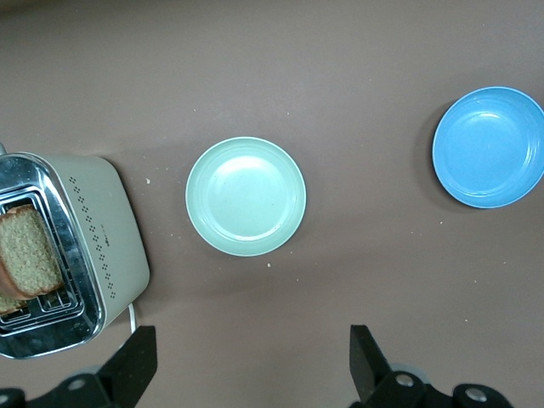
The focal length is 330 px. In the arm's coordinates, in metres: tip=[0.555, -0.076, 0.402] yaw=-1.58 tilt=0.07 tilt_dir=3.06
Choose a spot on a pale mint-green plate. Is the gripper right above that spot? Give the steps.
Pale mint-green plate: at (246, 190)
Going straight down, the gripper lands at: (269, 207)
Error right in the picture ≈ -0.038 m
Error up in the picture ≈ 0.030 m
Picture right, in the arm's axes = (cos(yaw), sin(yaw)) = (cos(-1.58), sin(-1.58)) = (-0.009, -1.000)
Picture up, in the arm's axes = (-sin(yaw), cos(yaw)) = (1.000, -0.009)
Move = error right × picture right + error up × picture up = -0.038 × (-0.009, -1.000) + 0.030 × (1.000, -0.009) = (0.030, 0.038) m
Target = tip + move = (0.555, -0.076) + (0.030, 0.038) = (0.585, -0.038) m
Length of the move = √(0.030² + 0.038²) = 0.048 m
Lined up (within 0.02 m)? 0.048 ≥ 0.02, so no
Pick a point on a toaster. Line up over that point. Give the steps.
Toaster: at (76, 191)
Going straight down, the gripper lands at: (269, 207)
Error right in the picture ≈ -0.243 m
Error up in the picture ≈ 0.046 m
Picture right, in the arm's axes = (cos(yaw), sin(yaw)) = (cos(-1.58), sin(-1.58)) = (-0.009, -1.000)
Picture up, in the arm's axes = (-sin(yaw), cos(yaw)) = (1.000, -0.009)
Move = error right × picture right + error up × picture up = -0.243 × (-0.009, -1.000) + 0.046 × (1.000, -0.009) = (0.048, 0.243) m
Target = tip + move = (0.555, -0.076) + (0.048, 0.243) = (0.603, 0.167) m
Length of the move = √(0.048² + 0.243²) = 0.248 m
Lined up before moving (within 0.02 m)? 0.248 ≥ 0.02, so no
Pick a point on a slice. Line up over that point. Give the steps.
Slice: at (31, 274)
Going straight down, the gripper lands at: (269, 207)
Error right in the picture ≈ -0.274 m
Error up in the picture ≈ -0.044 m
Picture right, in the arm's axes = (cos(yaw), sin(yaw)) = (cos(-1.58), sin(-1.58)) = (-0.009, -1.000)
Picture up, in the arm's axes = (-sin(yaw), cos(yaw)) = (1.000, -0.009)
Move = error right × picture right + error up × picture up = -0.274 × (-0.009, -1.000) + (-0.044) × (1.000, -0.009) = (-0.042, 0.274) m
Target = tip + move = (0.555, -0.076) + (-0.042, 0.274) = (0.513, 0.198) m
Length of the move = √((-0.042)² + 0.274²) = 0.277 m
Lined up before moving (within 0.02 m)? 0.277 ≥ 0.02, so no
